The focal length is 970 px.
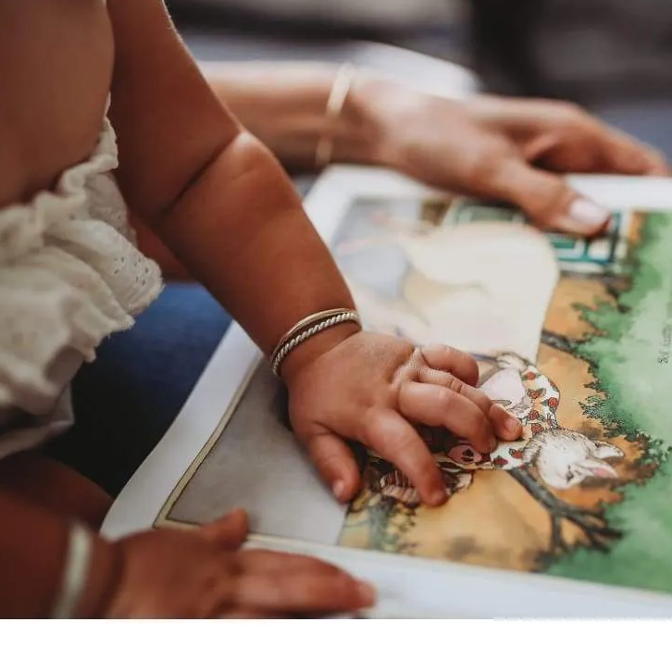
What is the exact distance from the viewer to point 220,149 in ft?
1.79

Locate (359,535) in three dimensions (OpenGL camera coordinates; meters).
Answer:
(0.01, -0.09, -0.45)

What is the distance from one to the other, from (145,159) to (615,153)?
350 mm

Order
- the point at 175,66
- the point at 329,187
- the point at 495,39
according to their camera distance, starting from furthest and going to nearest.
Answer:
the point at 495,39, the point at 329,187, the point at 175,66

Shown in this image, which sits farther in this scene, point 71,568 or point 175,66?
point 175,66

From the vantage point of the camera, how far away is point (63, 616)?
0.40 m

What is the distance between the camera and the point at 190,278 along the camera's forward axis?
0.65 m

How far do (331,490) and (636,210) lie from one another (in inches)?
12.1

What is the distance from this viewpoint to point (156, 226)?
55cm

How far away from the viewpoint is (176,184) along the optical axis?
536 millimetres

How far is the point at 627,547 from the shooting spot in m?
0.43

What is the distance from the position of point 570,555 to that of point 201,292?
319 millimetres

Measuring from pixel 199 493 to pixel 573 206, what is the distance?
1.04ft

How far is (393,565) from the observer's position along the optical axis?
0.43 m

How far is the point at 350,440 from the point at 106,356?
0.63ft

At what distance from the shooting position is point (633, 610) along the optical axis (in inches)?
16.0

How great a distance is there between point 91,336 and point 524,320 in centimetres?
24

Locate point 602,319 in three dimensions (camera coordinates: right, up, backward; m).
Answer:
(0.15, 0.01, -0.55)

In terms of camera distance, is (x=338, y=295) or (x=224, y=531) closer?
(x=224, y=531)

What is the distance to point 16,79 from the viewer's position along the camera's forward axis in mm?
408

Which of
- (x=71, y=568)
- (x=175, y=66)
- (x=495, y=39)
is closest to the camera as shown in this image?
(x=71, y=568)

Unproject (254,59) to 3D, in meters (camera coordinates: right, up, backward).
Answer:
(-0.08, 0.27, -0.92)

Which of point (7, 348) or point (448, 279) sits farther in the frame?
point (448, 279)
